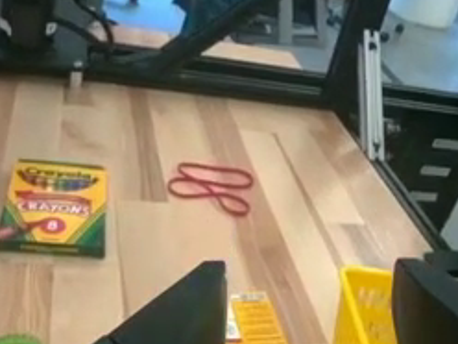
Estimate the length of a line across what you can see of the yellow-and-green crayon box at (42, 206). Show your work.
Actual size ≈ 7.0 cm
Opposite edges: (4, 204), (105, 211)
Size in pixels = sqrt((105 - 4)^2 + (211 - 204)^2) = 101 px
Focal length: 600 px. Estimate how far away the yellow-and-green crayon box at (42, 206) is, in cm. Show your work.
Depth = focal length * actual size / size in pixels = 600 * 7.0 / 101 = 41.6 cm
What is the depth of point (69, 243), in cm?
40.7
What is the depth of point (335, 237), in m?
0.509
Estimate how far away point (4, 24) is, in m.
0.607
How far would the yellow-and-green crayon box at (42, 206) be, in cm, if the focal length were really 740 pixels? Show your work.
Depth = focal length * actual size / size in pixels = 740 * 7.0 / 101 = 51.3 cm
